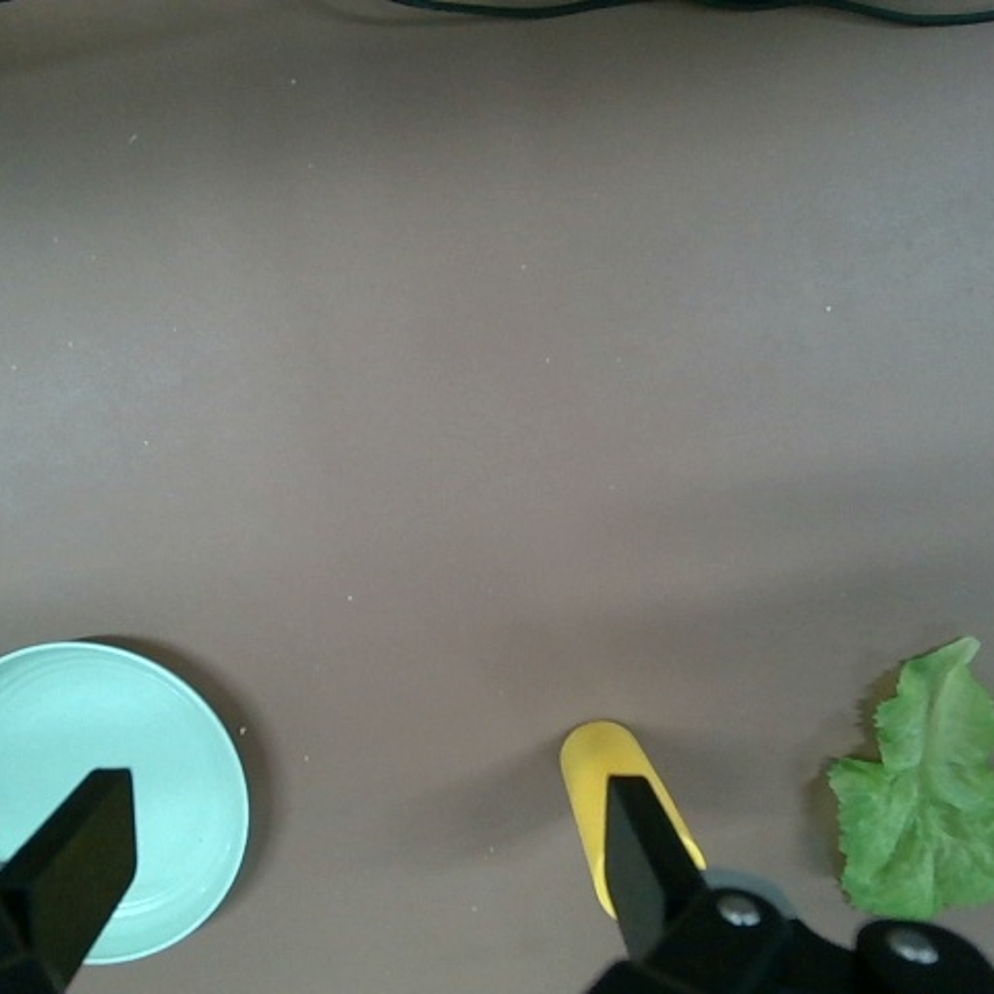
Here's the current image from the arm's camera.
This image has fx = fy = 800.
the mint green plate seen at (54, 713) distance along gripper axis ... 30.9 centimetres
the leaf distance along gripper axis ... 28.1 centimetres
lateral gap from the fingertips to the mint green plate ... left 21.3 centimetres
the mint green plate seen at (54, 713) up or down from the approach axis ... down
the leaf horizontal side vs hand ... right
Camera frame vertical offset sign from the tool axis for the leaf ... down
